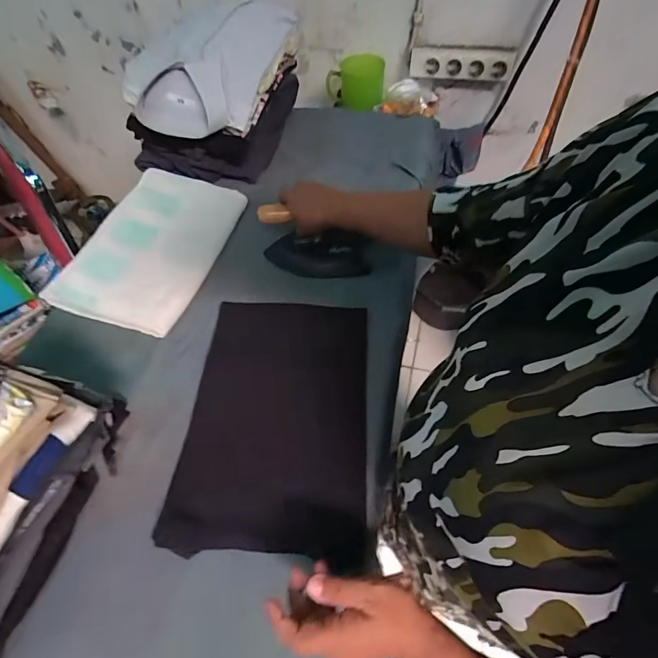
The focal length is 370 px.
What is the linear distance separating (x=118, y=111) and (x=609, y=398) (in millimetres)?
1669

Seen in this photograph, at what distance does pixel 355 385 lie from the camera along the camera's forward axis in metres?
0.749

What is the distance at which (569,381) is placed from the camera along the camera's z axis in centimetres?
22.5

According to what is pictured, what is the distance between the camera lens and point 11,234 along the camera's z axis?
1.396m

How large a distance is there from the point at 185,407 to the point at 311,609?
31.8cm

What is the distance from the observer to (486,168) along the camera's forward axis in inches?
42.62

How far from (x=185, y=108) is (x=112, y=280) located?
338mm

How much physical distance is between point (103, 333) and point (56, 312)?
0.125 m

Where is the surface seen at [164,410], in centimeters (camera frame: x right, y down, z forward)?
(-23.8, 11.8, 54.2)

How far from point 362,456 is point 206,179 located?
2.175ft

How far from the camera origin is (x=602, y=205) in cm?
23.7

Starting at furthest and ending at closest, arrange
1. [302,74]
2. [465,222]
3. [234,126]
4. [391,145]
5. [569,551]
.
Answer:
[302,74] > [391,145] > [234,126] > [465,222] > [569,551]

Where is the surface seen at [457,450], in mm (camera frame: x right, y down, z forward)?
(95, 89, 276)

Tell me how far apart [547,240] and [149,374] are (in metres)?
0.554

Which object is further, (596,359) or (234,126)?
(234,126)

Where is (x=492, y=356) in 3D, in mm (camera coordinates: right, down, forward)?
(118, 20, 271)

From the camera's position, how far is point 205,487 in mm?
679

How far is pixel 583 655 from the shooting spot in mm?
197

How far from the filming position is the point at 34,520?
0.375 metres

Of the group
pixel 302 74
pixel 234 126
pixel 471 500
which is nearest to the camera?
pixel 471 500

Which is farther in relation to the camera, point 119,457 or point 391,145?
point 391,145

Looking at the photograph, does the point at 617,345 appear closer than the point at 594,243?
Yes

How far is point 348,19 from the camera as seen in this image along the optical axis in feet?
3.070
